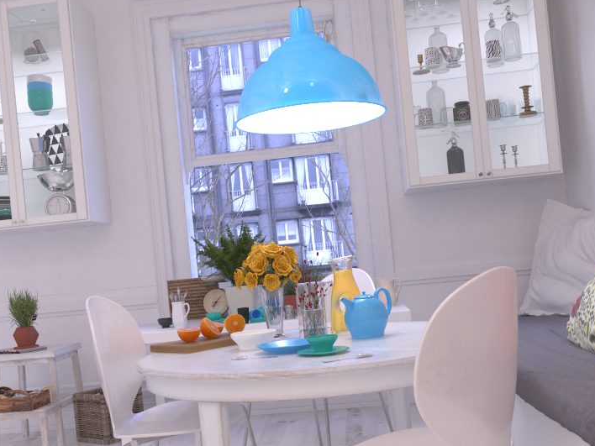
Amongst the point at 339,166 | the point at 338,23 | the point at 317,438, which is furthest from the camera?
the point at 339,166

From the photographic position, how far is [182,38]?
4.76 m

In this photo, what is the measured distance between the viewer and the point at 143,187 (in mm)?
4604

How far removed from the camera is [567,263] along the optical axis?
12.8ft

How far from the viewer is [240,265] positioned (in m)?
3.93

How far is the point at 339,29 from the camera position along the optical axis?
459 cm

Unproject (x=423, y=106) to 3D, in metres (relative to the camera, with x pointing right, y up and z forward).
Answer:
(0.69, 0.63, 4.10)

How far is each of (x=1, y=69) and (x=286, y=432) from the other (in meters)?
2.61

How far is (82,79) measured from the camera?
4.37 meters

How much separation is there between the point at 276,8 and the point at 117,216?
5.28 ft

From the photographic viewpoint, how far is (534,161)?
4035mm

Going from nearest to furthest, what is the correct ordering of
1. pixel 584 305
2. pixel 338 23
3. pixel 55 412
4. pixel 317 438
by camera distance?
pixel 584 305, pixel 317 438, pixel 55 412, pixel 338 23

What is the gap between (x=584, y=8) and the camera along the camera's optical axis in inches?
151

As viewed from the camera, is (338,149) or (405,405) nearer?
(405,405)

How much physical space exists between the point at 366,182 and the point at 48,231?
2001 millimetres

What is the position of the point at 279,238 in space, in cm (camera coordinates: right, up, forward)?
(-19, -16, 788)

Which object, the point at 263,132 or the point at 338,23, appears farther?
the point at 338,23

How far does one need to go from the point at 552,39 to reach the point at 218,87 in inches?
79.9

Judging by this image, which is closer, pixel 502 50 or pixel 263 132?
pixel 263 132

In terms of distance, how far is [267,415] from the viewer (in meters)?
4.38

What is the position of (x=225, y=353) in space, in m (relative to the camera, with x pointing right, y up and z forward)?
(-0.22, -0.40, 2.29)

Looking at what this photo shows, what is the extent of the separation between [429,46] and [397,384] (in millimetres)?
2680

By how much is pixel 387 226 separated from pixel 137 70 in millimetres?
1803
